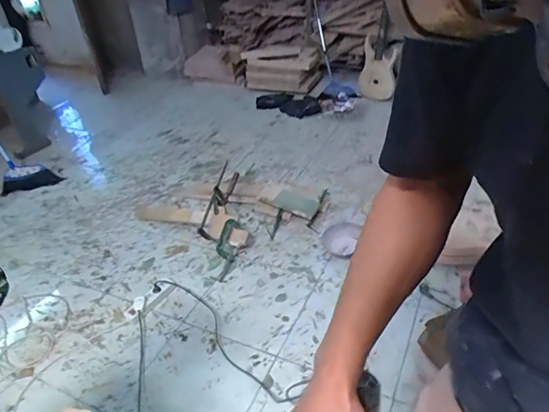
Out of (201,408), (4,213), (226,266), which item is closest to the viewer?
(201,408)

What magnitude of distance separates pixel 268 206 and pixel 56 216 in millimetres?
1005

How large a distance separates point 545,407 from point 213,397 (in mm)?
1166

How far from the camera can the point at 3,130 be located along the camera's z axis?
2.154 meters

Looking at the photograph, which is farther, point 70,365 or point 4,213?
point 4,213

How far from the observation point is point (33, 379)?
4.478 ft

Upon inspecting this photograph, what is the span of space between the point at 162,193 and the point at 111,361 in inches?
39.23

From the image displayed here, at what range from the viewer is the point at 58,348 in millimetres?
1456

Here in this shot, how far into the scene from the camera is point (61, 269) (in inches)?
69.53

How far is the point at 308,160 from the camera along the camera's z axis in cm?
249.1

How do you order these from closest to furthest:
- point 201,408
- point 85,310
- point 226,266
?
point 201,408, point 85,310, point 226,266

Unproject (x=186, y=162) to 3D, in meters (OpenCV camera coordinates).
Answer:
(-0.525, -0.263, 2.573)

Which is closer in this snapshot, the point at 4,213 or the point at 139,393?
the point at 139,393

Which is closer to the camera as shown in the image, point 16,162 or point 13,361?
point 13,361

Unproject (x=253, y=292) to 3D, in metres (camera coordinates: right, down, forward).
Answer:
(-0.083, 0.338, 1.683)

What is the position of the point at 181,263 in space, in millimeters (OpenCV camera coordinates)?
(-392, 243, 1815)

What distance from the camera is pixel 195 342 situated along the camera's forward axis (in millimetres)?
1505

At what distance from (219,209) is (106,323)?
2.065 feet

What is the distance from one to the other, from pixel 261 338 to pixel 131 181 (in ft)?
4.196

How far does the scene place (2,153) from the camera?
2180mm

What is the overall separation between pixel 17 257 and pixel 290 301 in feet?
3.755

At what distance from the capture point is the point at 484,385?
0.417m

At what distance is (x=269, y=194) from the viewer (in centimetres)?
208.9
